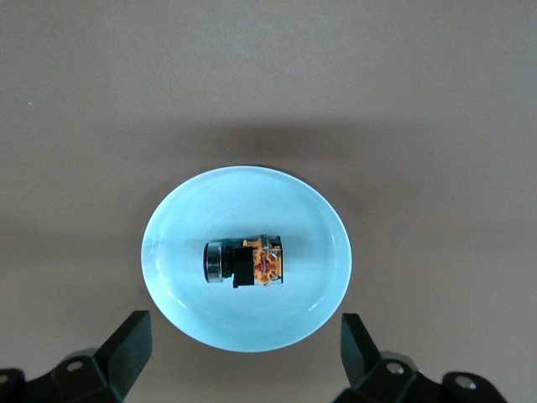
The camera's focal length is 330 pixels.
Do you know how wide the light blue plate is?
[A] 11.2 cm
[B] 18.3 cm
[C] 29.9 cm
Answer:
B
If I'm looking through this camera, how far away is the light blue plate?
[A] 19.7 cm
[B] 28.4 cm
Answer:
B
